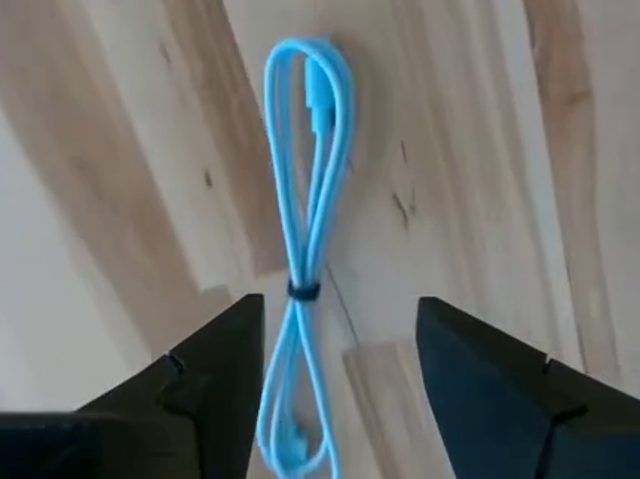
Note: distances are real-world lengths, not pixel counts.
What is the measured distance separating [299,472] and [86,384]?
99 mm

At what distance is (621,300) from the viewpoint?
0.179 meters

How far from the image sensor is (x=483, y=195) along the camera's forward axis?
6.63 inches

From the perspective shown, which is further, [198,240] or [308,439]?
[308,439]

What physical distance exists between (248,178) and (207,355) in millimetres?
103

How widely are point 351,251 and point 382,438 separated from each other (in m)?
0.085

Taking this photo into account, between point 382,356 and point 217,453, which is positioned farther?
point 382,356

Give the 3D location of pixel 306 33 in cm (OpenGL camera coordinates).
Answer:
(-0.4, 6.6, -15.4)

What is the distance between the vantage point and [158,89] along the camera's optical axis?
0.161 m

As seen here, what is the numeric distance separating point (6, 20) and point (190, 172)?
0.079 metres

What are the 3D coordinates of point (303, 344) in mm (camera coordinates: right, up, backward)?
(-6, -40, -184)

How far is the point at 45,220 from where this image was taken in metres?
0.177

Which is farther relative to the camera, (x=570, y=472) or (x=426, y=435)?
(x=426, y=435)

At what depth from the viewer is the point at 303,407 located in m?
0.199

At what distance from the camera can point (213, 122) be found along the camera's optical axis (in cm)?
16.4

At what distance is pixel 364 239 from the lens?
0.575 feet

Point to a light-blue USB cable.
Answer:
(306, 313)

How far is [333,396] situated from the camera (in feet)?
0.646
